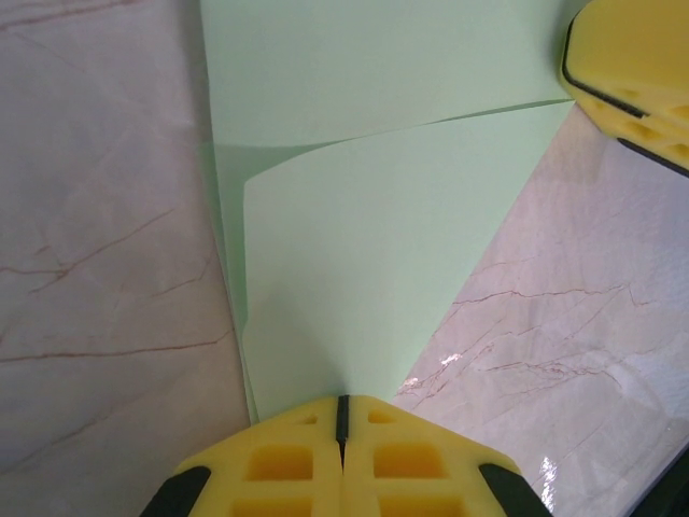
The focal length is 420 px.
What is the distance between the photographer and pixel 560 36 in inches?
3.98

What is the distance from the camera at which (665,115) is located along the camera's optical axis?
90 mm

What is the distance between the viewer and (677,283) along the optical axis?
196 mm

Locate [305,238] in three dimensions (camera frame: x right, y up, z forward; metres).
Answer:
(-0.006, 0.004, 0.077)

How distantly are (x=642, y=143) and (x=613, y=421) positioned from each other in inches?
5.63

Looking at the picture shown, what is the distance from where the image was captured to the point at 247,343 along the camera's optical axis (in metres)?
0.076

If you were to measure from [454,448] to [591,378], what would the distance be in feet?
0.439

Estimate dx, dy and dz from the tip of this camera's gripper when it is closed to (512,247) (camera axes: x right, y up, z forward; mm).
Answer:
(46, 39, 21)

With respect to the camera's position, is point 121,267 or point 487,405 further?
point 487,405

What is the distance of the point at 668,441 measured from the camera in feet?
0.859

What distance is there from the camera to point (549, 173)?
11.5cm

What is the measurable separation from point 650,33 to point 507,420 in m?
0.113

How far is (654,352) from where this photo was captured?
203 millimetres

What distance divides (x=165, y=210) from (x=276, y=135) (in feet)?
0.070

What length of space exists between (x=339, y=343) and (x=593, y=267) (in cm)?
10.5

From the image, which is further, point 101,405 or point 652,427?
point 652,427

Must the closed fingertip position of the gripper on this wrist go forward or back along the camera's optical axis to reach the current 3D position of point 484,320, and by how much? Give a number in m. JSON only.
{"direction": "forward", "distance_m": 0.023}

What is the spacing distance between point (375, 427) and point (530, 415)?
0.098m

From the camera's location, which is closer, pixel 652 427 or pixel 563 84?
pixel 563 84

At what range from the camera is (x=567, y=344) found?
0.487ft

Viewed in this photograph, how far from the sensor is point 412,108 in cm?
8.3

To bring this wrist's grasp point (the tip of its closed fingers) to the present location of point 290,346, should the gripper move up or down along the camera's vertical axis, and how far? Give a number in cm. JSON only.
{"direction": "up", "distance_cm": 1.8}

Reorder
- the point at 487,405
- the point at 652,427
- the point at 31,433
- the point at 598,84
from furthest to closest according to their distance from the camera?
the point at 652,427, the point at 487,405, the point at 598,84, the point at 31,433

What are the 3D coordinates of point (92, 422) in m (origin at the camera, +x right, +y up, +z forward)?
(-0.038, -0.025, 0.065)

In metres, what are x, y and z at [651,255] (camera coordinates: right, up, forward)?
(0.127, 0.002, 0.169)

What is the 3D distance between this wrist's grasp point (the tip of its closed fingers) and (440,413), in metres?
0.037

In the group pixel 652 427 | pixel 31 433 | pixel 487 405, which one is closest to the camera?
pixel 31 433
